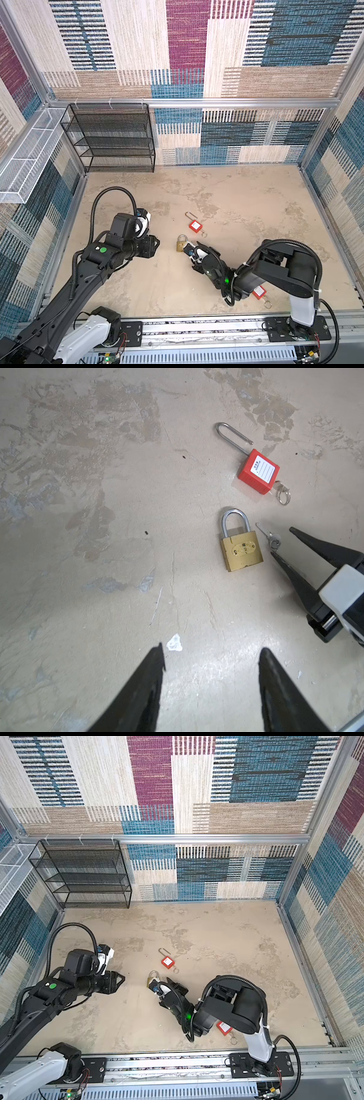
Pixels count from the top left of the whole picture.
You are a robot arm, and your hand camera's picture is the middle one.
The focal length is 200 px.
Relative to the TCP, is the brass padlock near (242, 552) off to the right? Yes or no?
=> Yes.
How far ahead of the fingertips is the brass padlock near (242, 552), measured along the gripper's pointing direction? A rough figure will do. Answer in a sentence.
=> For the fingertips to be even with the brass padlock near (242, 552), the arm must advance 16 cm.
